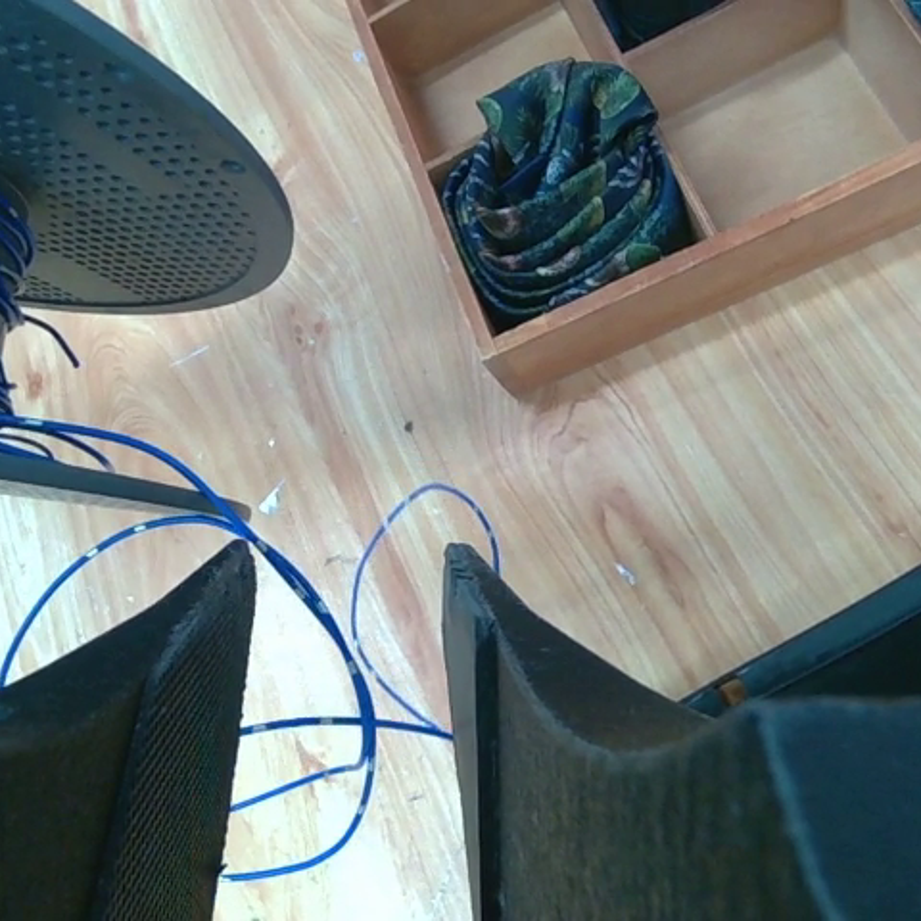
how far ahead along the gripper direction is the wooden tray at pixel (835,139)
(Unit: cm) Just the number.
21.5
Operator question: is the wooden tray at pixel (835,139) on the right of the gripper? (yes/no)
yes
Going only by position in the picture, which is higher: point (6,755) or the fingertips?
the fingertips
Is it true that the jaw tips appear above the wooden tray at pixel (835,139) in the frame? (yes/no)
no
